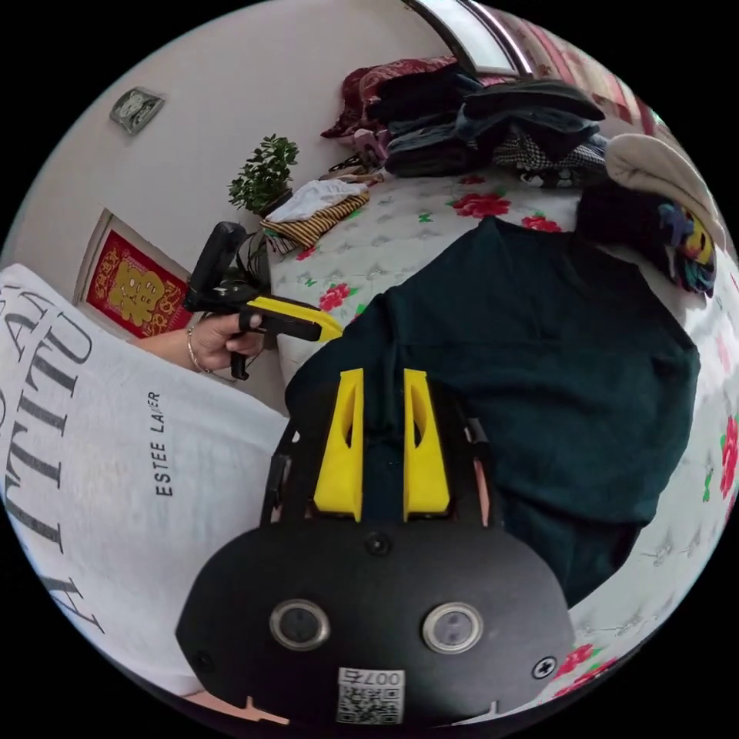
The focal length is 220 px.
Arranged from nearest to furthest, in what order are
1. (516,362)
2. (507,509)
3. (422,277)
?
(507,509), (516,362), (422,277)

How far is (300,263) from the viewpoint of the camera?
633 mm

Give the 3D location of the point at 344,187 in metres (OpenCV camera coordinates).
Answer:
(-0.100, -0.704, 0.618)

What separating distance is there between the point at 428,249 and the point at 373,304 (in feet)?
0.586

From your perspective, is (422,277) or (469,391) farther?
(422,277)

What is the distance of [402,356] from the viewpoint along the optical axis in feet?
0.963

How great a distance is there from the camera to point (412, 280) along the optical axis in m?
0.338

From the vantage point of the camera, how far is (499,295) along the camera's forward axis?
0.260m

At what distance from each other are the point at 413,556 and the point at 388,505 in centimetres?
21.3

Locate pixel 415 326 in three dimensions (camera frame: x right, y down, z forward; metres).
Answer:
(0.063, -0.073, 0.301)

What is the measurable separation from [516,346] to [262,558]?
0.946 feet

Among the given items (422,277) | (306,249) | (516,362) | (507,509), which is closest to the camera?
(507,509)

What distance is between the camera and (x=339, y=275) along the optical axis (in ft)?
1.601

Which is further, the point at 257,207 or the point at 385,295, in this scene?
the point at 257,207

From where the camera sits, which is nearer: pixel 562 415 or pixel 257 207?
pixel 562 415

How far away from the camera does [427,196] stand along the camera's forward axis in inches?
19.35

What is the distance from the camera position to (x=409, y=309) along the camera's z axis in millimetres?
316

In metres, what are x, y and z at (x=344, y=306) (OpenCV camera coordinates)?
(-0.055, -0.144, 0.427)

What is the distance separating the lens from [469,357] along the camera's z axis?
248 millimetres

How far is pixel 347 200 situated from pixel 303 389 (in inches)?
27.49

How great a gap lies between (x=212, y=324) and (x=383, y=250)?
0.400 meters

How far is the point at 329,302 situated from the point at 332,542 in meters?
0.470

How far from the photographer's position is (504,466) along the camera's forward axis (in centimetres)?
18.6
